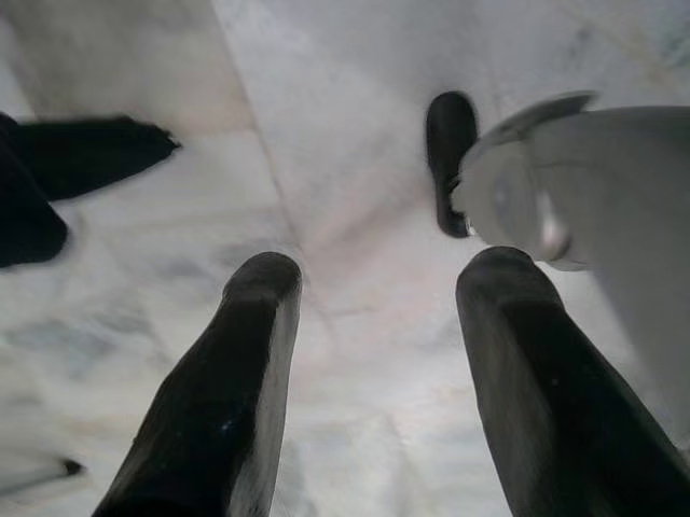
> So how far away from us is pixel column 246, row 39 in this picture? Measure in cm.
Roughly 56.5 centimetres.
> How far does pixel column 353, row 416 lie from the point of view of this shot? Measure in cm.
About 73.1 centimetres from the camera.
> Is pixel column 405, row 450 out past 40 centimetres from the camera? True or false?
true
> Where along the depth axis is pixel column 41, row 439, counting from the camera? Measure in cm.
About 85.3 centimetres from the camera.
> At what distance from the camera does pixel column 228, row 51 appear? Measure in cm.
Maybe 57.1 centimetres.
> distance from pixel column 405, row 450 to pixel column 41, row 439? Measure in cm.
It's about 71.4 centimetres.
> How far away from the viewer does pixel column 270, row 369 sit? Measure in cm.
About 6.6 centimetres.
